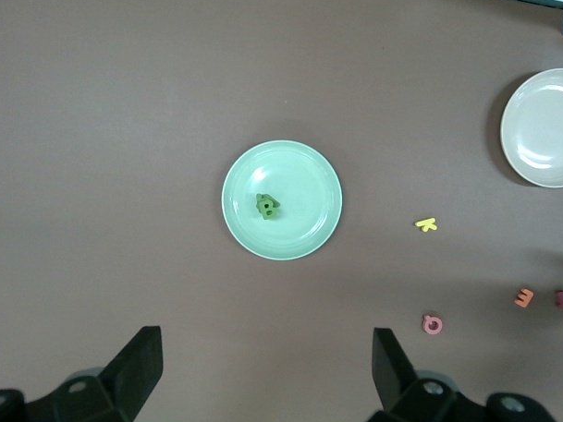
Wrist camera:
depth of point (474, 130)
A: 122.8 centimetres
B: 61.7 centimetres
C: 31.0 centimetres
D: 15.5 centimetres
B: 61.7 centimetres
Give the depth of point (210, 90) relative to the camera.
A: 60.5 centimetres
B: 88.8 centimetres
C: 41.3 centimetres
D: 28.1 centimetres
A: 60.5 centimetres
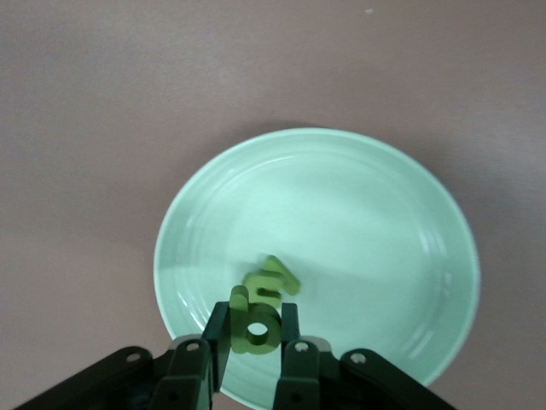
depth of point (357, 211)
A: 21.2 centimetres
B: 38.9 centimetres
A: 21.2 centimetres
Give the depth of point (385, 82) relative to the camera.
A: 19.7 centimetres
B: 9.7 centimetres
A: 19.7 centimetres
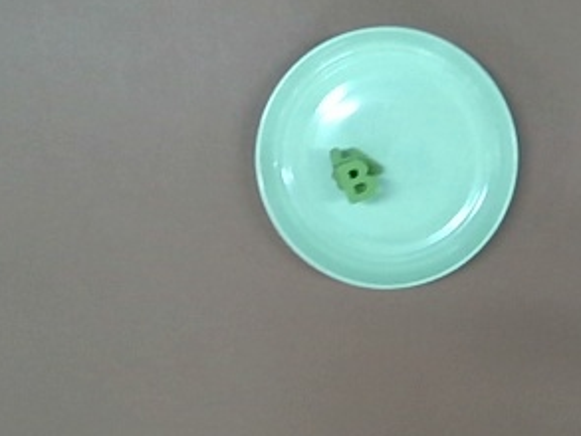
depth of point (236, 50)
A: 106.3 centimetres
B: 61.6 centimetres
B: 61.6 centimetres
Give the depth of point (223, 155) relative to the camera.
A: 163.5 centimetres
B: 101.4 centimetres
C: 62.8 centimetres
C: 62.8 centimetres
